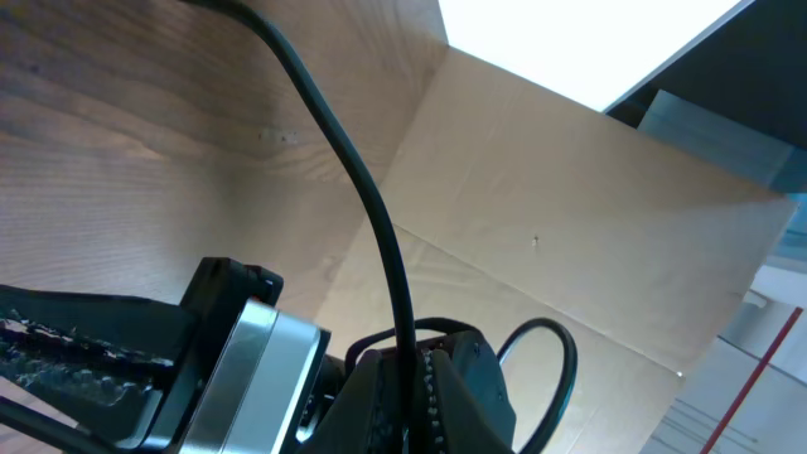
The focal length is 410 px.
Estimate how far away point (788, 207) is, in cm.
78.6
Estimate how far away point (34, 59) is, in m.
0.20
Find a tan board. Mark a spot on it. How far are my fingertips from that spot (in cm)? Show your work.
Where the fingertips would meet: pixel (402, 372), depth: about 9.5 cm
Tan board: pixel (623, 231), depth: about 85.1 cm
Ahead = object depth - fingertip depth = 85.1 - 9.5 = 75.6 cm
Right of the fingertips: about 45.4 cm
Down from the fingertips: about -2.6 cm
Straight-line distance = sqrt(ahead^2 + right^2 + down^2) = sqrt(75.6^2 + 45.4^2 + (-2.6)^2) = 88.2 cm
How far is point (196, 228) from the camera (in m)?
0.39
